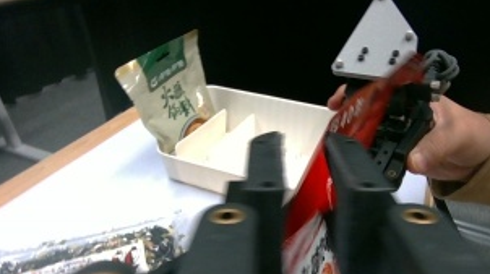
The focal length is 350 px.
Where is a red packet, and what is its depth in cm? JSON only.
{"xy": [312, 268], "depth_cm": 12.3}
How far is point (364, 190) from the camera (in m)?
0.09
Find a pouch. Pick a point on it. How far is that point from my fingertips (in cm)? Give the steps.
Where the fingertips would meet: at (294, 163), depth ≈ 10.8 cm
Pouch: at (171, 89), depth ≈ 47.0 cm
Forward = object depth - fingertip depth = 47.0 - 10.8 = 36.2 cm
Right of the fingertips ≈ -14.9 cm
Down from the fingertips ≈ -11.5 cm
Straight-line distance = √(forward² + right² + down²) = √(36.2² + (-14.9)² + (-11.5)²) = 40.8 cm
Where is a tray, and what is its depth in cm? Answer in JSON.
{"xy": [260, 117], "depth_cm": 53.5}
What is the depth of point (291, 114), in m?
0.51
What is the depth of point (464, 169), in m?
0.32
